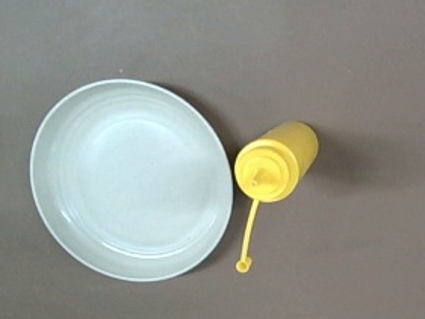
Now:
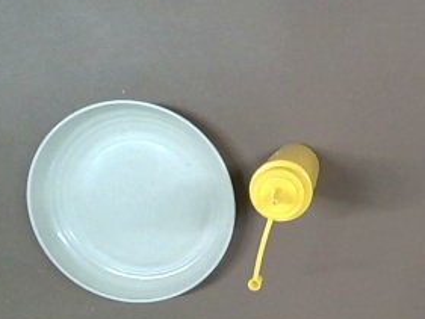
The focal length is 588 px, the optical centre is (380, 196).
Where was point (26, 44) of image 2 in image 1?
[25, 24]
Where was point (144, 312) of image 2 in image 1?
[149, 291]
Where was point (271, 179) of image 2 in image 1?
[254, 159]
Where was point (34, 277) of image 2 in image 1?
[42, 256]
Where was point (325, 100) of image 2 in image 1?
[323, 76]
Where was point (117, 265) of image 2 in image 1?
[120, 244]
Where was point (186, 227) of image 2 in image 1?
[187, 207]
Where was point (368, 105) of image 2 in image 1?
[367, 80]
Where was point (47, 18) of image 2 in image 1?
out of view
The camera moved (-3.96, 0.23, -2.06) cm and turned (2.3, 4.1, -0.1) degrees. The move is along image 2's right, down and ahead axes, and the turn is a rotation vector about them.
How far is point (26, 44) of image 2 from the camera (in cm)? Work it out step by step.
Match in image 1: (25, 24)
Lens distortion: too large to triangulate
Estimated depth ≈ 55.3 cm
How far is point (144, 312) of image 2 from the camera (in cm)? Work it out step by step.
Match in image 1: (149, 291)
Lens distortion: small
Without the rotation = (149, 291) rotated by (-2.3, -4.1, 0.1) degrees = (97, 318)
Parallax in x = 97 − 144 = -47 px
Pixels from centre = 97 − 380 = -283 px
Depth = (focal length × move right − pixels from centre × move ahead) / parallax = (588 × (-3.96) − (-283) × (-2.06)) / (-47) = (-2328.48 − 582.98) / (-47) = -2911.46 / (-47) = 61.9 cm
